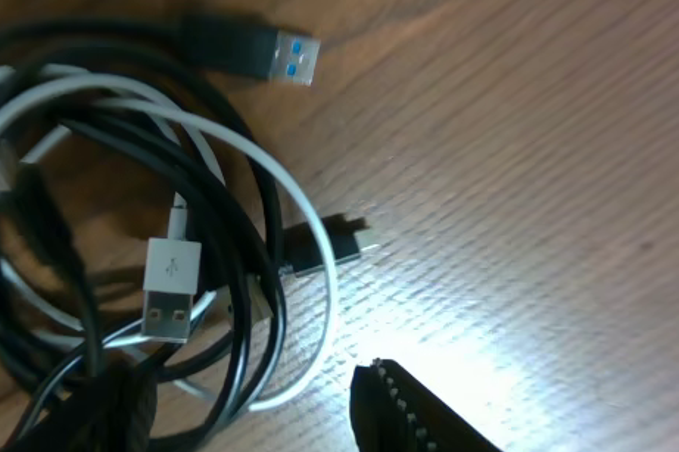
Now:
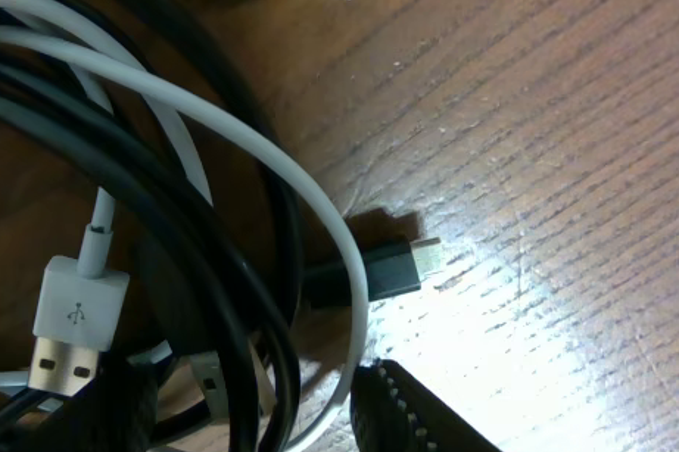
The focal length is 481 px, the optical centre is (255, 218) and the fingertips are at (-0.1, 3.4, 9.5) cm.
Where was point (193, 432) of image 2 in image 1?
[214, 364]
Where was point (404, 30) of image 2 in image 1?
[345, 103]
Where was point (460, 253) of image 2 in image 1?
[389, 241]
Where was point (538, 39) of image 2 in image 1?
[426, 107]
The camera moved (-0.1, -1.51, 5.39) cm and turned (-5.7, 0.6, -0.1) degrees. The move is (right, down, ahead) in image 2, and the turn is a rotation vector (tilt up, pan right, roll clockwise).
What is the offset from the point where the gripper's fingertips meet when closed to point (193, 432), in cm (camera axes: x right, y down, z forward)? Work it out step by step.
Match in image 1: (214, 364)
Lens distortion: small
Corrected for the turn = (214, 364) rotated by (5.7, -0.6, 0.1) degrees = (210, 313)
Disparity in y = 313 - 432 = -119 px
Pixels from centre = 313 - 218 = 95 px
Depth = (focal length * move down - pixels from centre * move ahead) / disparity = (481 * (-1.51) - 95 * 5.39) / (-119) = (-726.31 - 512.05) / (-119) = -1238.36 / (-119) = 10.4 cm
Right of the camera = (x - centre x) * depth / focal length = (193 - 255) * 10.4 / 481 = -1.3 cm
Down from the camera = (y - centre y) * depth / focal length = (432 - 218) * 10.4 / 481 = 4.6 cm
Offset = (right, down, depth) - fingertips = (-1.3, 4.6, 10.4) - (-0.1, 3.4, 9.5) = (-1.2, 1.2, 0.9) cm
Would closing now pinch that exact spot? maybe
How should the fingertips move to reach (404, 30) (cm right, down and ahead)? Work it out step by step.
Match in image 1: (345, 103)
Lens distortion: small
Corrected for the turn = (345, 103) rotated by (5.7, -0.6, 0.1) degrees = (343, 51)
Disparity in x = 343 - 404 = -61 px
Pixels from centre = 343 - 255 = 88 px
Depth = (focal length * move right - pixels from centre * move ahead) / disparity = (481 * (-0.1) - 88 * 5.39) / (-61) = (-48.1 - 474.32) / (-61) = -522.42 / (-61) = 8.6 cm
Right of the camera = (x - centre x) * depth / focal length = (404 - 255) * 8.6 / 481 = 2.7 cm
Down from the camera = (y - centre y) * depth / focal length = (30 - 218) * 8.6 / 481 = -3.4 cm
Offset = (right, down, depth) - fingertips = (2.7, -3.4, 8.6) - (-0.1, 3.4, 9.5) = (2.8, -6.8, -0.9) cm
Would closing now pinch that exact spot? no
